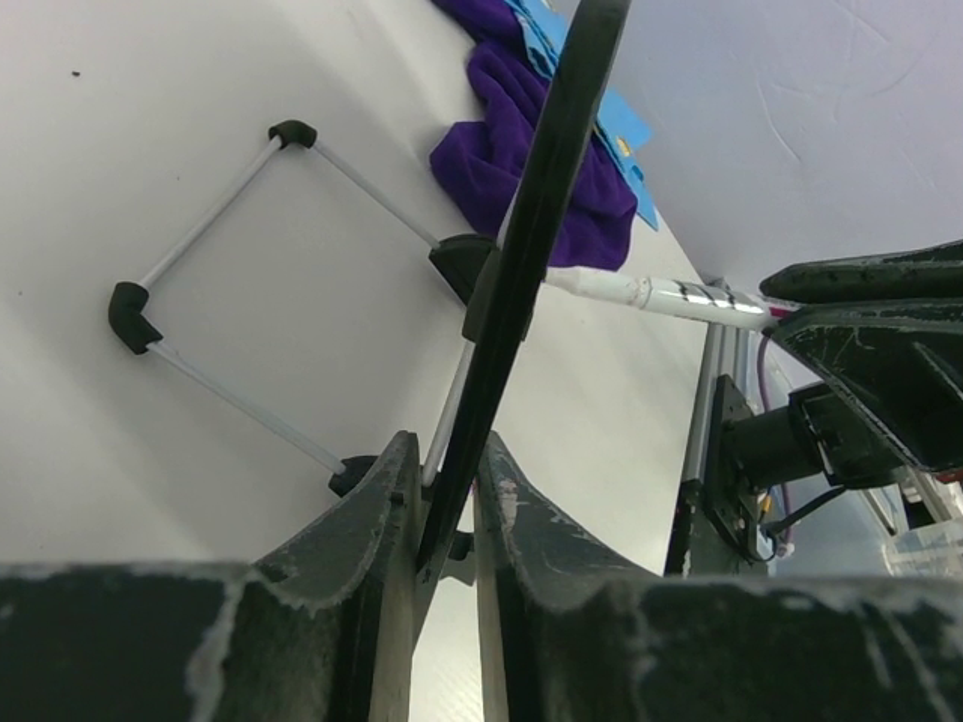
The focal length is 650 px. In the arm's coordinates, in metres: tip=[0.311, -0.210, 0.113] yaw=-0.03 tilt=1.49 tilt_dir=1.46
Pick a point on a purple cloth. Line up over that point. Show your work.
Purple cloth: pixel (482, 151)
Where the gripper would land: (225, 552)
Gap right in the picture ~ 0.122 m
Gap up in the picture ~ 0.290 m
Picture right, in the arm's axes = (cos(yaw), sin(yaw)) = (cos(-0.03), sin(-0.03)) = (1.000, -0.030)
Picture up, in the arm's axes = (-sin(yaw), cos(yaw)) = (0.030, 1.000)
Move = gap right * picture right + gap up * picture up = 0.122 * (1.000, -0.030) + 0.290 * (0.030, 1.000) = (0.131, 0.286) m
Goal = tip + move = (0.311, -0.210) + (0.131, 0.286) = (0.442, 0.076) m
Length of the move = sqrt(0.131**2 + 0.286**2) = 0.315 m
Lined up already (within 0.02 m)? 0.315 >= 0.02, so no
